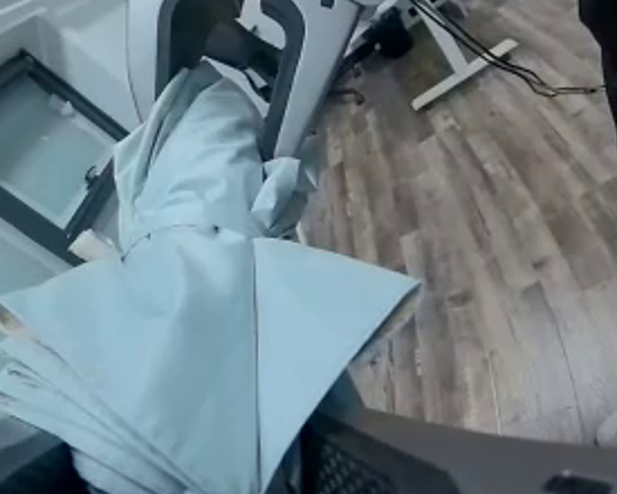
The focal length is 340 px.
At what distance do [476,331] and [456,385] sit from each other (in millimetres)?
160

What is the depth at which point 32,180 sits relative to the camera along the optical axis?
3.869ft

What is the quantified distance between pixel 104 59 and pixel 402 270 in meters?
1.763

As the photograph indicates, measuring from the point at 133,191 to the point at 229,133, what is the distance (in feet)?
0.177

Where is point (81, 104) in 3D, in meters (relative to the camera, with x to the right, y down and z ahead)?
(-1.214, -0.815, 1.480)

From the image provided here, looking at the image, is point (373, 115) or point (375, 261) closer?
point (375, 261)

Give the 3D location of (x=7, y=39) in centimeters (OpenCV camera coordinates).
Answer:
(-136.6, -103.7, 100.3)

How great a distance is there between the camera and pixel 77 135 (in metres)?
1.476

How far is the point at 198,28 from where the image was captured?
0.503 ft

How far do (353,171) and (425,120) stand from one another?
0.421 meters

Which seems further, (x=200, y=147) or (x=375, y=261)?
(x=375, y=261)

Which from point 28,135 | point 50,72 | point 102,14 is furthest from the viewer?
point 102,14

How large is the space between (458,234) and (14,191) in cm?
179.8

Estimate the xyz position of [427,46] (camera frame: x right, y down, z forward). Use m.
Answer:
(0.777, -1.156, 1.915)

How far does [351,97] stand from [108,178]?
1.591 metres

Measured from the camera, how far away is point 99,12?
154.2 cm

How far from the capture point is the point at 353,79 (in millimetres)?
2272

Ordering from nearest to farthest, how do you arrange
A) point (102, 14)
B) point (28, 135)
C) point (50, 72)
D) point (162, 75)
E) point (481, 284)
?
point (162, 75) → point (481, 284) → point (28, 135) → point (50, 72) → point (102, 14)

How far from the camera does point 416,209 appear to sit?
1373 mm

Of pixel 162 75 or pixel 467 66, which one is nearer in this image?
pixel 162 75

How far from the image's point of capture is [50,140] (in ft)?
4.333

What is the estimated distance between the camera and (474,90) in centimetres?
149.6

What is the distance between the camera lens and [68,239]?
3.896 feet
